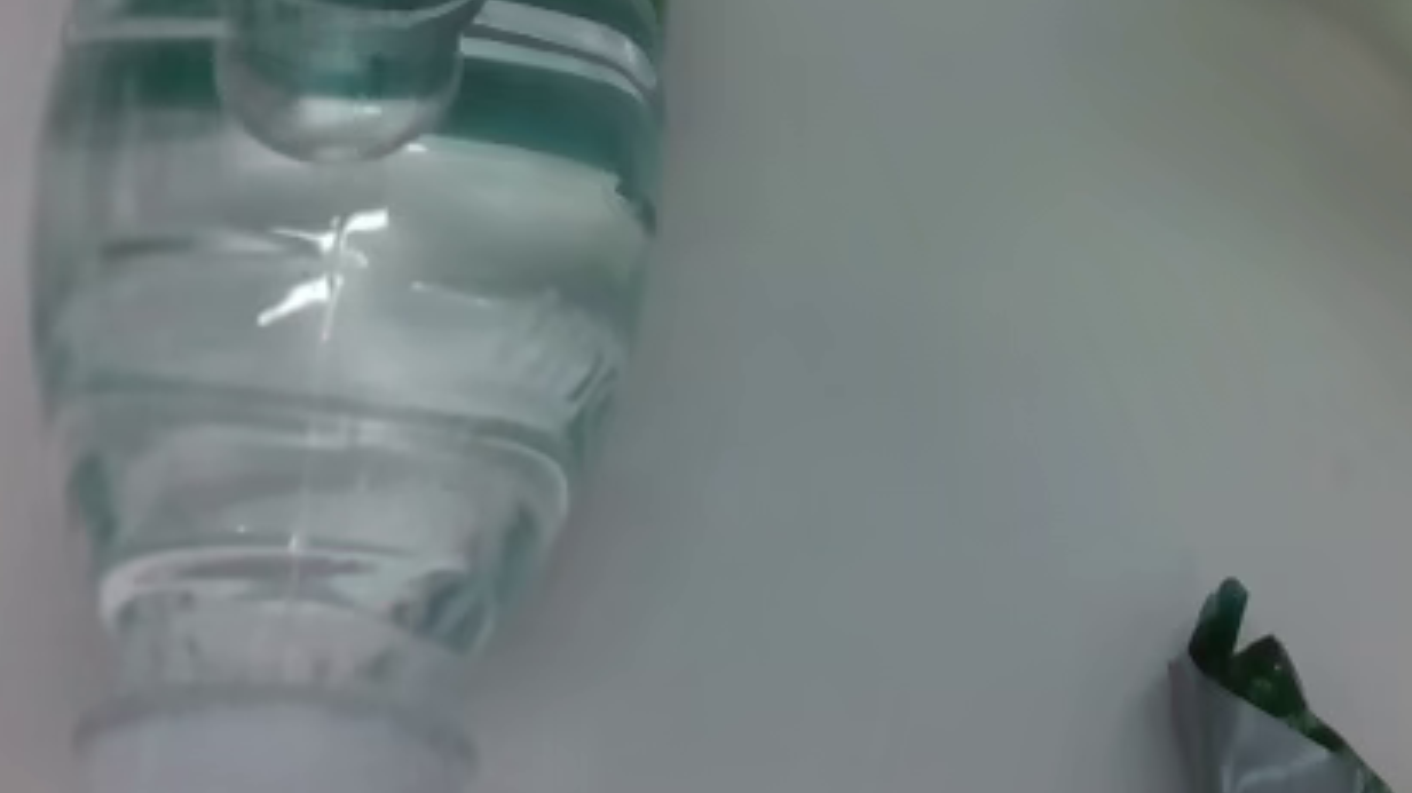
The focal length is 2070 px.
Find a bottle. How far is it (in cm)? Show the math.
Position in the image: (348, 163)
Endpoints: (44, 177), (651, 219)
Size in pixels = √((651 − 44)² + (219 − 177)²) = 608 px
True size ≈ 5.6 cm
Distance = focal length × true size / size in pixels = 2070 × 5.6 / 608 = 19.1 cm
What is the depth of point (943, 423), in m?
0.241
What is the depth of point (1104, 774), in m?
0.222
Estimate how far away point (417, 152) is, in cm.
19.0
